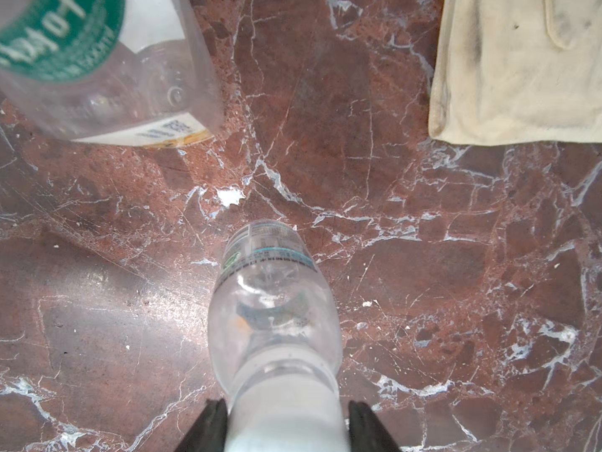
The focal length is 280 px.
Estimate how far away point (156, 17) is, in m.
0.078
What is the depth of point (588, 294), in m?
0.299
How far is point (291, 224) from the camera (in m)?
0.241
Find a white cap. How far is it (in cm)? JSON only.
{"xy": [287, 445], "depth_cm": 7.6}
